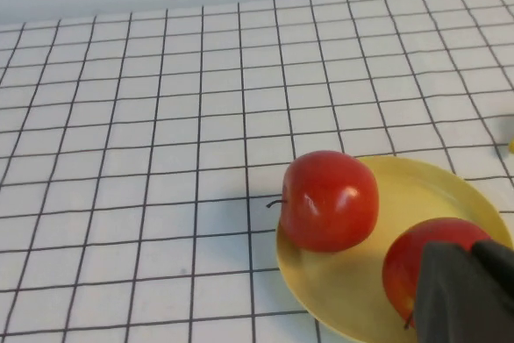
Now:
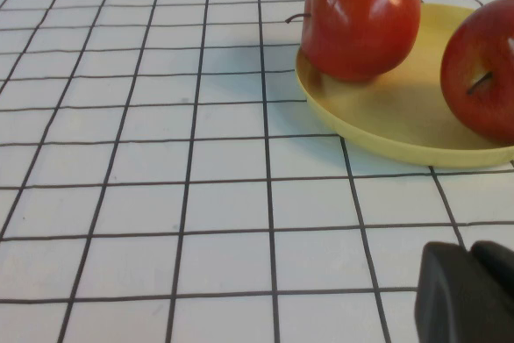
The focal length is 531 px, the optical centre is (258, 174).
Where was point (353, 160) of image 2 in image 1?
[324, 342]
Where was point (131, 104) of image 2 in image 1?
[138, 278]
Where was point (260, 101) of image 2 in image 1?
[248, 270]
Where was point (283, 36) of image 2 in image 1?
[267, 184]
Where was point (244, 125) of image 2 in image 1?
[234, 300]
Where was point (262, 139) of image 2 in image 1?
[249, 317]
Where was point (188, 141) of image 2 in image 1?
[187, 322]
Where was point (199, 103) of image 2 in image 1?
[196, 274]
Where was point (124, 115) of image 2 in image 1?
[133, 293]
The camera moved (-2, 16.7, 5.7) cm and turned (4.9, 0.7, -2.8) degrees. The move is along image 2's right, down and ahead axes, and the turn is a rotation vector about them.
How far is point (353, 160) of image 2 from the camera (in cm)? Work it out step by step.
Same point in image 1: (324, 342)
Lens distortion: small
Corrected for the turn = (324, 342) rotated by (-4.9, -0.7, 2.8) degrees = (310, 396)
Parallax in y = 396 − 160 = 236 px
Pixels from centre = 396 − 174 = 222 px
Depth = (focal length × move down − pixels from centre × move ahead) ÷ parallax = (531 × 16.7 − 222 × 5.7) ÷ 236 = (8867.7 − 1265.4) ÷ 236 = 7602.3 ÷ 236 = 32.2 cm
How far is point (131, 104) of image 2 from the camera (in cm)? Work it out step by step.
Same point in image 1: (138, 278)
Lens distortion: small
Corrected for the turn = (138, 278) rotated by (-4.9, -0.7, 2.8) degrees = (122, 320)
Parallax in y = 320 − 104 = 216 px
Pixels from centre = 320 − 174 = 146 px
Depth = (focal length × move down − pixels from centre × move ahead) ÷ parallax = (531 × 16.7 − 146 × 5.7) ÷ 216 = (8867.7 − 832.2) ÷ 216 = 8035.5 ÷ 216 = 37.2 cm
